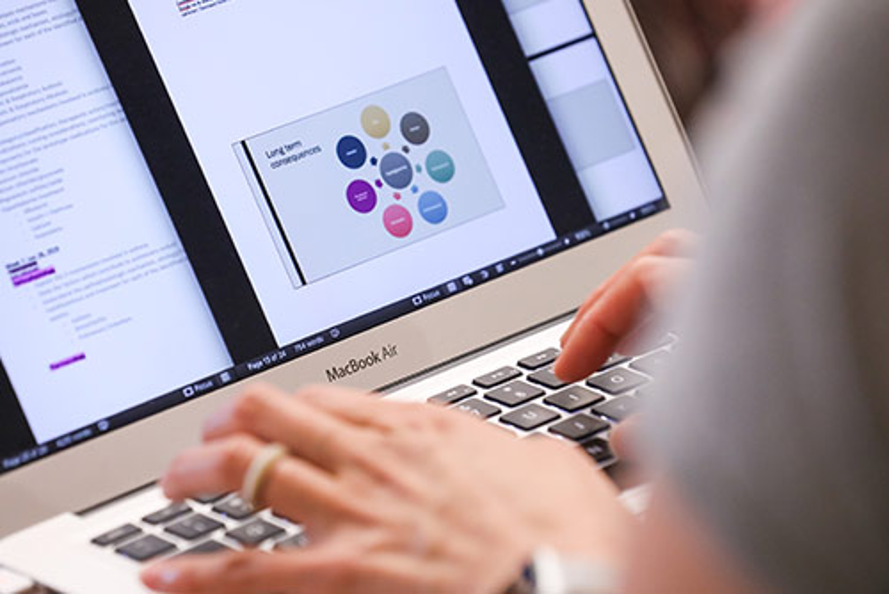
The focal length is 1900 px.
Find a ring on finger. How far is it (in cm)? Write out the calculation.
Position in the image: (260, 473)
Edges: (248, 502), (276, 443)
Size in the image = √((276 - 248)² + (502 - 443)²) = 65 px
Physical size ≈ 1.8 cm
Distance from the camera = focal length × physical size / size in the image = 1900 × 1.8 / 65 = 52.6 cm
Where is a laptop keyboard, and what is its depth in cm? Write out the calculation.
Position in the image: (477, 397)
Edges: (114, 552), (669, 354)
Size in the image = √((669 - 114)² + (552 - 354)²) = 589 px
Physical size ≈ 19.0 cm
Distance from the camera = focal length × physical size / size in the image = 1900 × 19.0 / 589 = 61.3 cm
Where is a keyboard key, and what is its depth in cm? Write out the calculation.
Position in the image: (575, 399)
Edges: (544, 401), (603, 397)
Size in the image = √((603 - 544)² + (401 - 397)²) = 59 px
Physical size ≈ 1.9 cm
Distance from the camera = focal length × physical size / size in the image = 1900 × 1.9 / 59 = 61.2 cm
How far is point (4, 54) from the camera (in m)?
0.64
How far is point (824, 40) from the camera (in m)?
0.38
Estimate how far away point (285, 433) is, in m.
0.53
